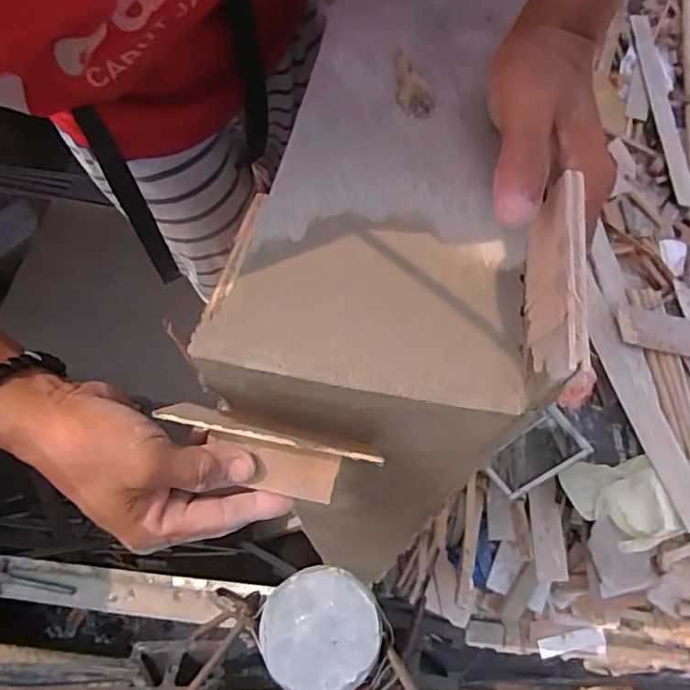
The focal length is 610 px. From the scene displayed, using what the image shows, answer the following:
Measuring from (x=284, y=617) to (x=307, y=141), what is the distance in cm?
25.5

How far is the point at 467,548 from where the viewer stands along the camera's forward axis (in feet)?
8.846

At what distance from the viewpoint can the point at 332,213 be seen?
12.75 inches

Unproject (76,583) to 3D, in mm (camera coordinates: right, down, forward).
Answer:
(-833, 739, 1871)

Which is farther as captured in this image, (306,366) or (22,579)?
(22,579)

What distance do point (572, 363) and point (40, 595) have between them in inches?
80.06

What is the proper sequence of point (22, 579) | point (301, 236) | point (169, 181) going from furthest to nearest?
1. point (22, 579)
2. point (169, 181)
3. point (301, 236)

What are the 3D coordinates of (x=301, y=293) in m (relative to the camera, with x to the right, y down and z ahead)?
(-0.022, -0.026, 0.310)

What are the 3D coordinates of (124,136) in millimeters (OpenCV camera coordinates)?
(-187, -177, 514)

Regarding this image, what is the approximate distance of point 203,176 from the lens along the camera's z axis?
23.49 inches

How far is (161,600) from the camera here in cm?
183.0

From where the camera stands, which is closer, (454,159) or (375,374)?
(375,374)

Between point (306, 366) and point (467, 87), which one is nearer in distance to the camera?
point (306, 366)

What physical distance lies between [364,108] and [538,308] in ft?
0.517

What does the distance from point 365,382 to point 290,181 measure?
123 millimetres

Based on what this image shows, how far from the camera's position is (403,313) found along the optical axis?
300mm

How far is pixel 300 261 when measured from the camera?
1.036ft

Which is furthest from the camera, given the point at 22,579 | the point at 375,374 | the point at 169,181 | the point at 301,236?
the point at 22,579

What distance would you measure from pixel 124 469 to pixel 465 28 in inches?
12.83

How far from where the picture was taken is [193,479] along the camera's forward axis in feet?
1.022

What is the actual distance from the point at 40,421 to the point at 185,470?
3.01 inches

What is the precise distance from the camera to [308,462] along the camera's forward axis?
0.337 m

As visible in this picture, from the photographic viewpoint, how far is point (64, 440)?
29.9 centimetres
